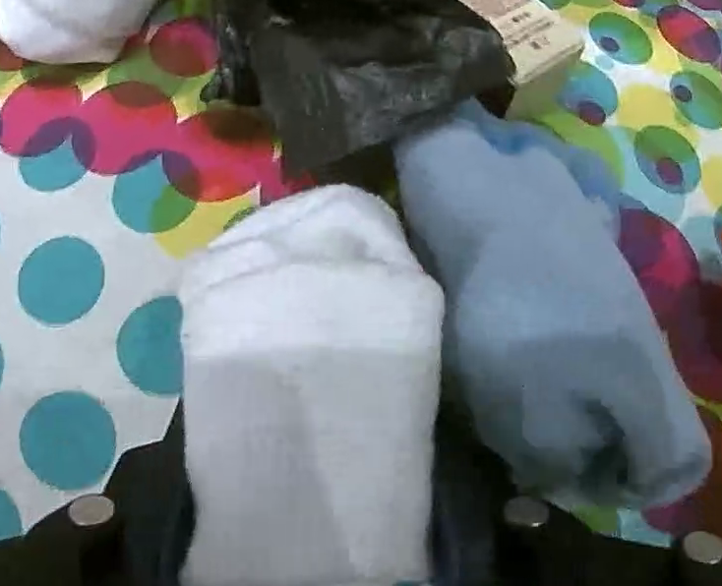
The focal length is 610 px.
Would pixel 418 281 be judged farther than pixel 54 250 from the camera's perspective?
No

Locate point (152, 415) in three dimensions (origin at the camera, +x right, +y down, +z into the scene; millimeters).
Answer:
(-47, 29, 130)

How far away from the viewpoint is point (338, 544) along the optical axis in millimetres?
83

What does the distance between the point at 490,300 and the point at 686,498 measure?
84 millimetres

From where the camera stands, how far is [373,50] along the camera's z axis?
118 mm

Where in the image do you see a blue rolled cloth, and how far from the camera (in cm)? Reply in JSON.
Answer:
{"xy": [545, 304], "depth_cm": 9.8}

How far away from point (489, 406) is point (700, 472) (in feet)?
0.14

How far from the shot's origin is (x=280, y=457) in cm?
8.5

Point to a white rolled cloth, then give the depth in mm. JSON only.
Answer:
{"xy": [309, 343], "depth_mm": 90}

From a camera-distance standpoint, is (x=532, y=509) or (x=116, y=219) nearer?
(x=532, y=509)

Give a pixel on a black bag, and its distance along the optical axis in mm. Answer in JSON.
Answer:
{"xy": [329, 19], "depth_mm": 124}

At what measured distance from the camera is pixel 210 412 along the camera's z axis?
0.286ft

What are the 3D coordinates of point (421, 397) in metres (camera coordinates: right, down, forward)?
(0.009, 0.016, 0.092)

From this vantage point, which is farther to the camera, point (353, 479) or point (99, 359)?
point (99, 359)

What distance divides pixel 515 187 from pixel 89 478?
4.39 inches

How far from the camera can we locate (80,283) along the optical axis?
139 millimetres

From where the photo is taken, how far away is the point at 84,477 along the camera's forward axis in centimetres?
12.3

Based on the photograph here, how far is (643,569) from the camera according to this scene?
0.07 meters

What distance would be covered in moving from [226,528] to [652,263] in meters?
0.13

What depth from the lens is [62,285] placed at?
13.8 centimetres
